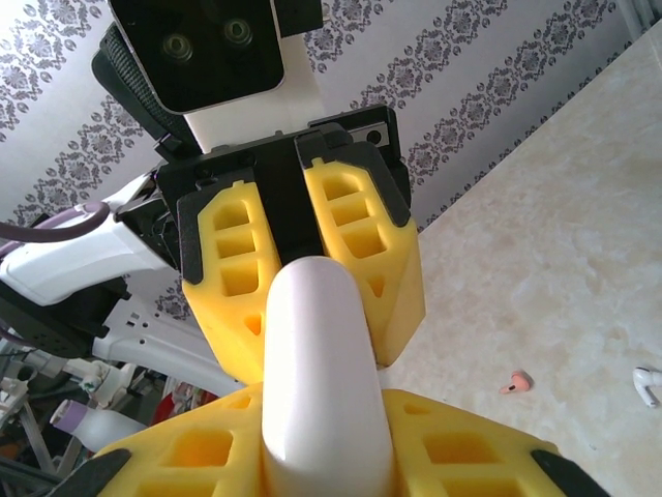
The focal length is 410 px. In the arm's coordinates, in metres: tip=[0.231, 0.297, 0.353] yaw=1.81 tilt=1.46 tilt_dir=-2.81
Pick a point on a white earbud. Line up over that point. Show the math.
White earbud: at (644, 378)
Where the gripper would land: (334, 406)
Error right in the image ≈ 0.067 m
Error up in the image ≈ 0.167 m
Image right, in the arm's axes = (cos(yaw), sin(yaw)) = (cos(1.81), sin(1.81)) = (-0.237, 0.972)
Image up, in the arm's axes = (-sin(yaw), cos(yaw)) = (-0.972, -0.237)
Move = error right × image right + error up × image up = 0.067 × (-0.237, 0.972) + 0.167 × (-0.972, -0.237) = (-0.178, 0.026) m
New position = tip + move = (0.231, 0.297) + (-0.178, 0.026) = (0.053, 0.323) m
Distance to move = √((-0.178)² + 0.026²) = 0.180 m
Lined up to begin with (within 0.02 m)? 0.180 ≥ 0.02, so no
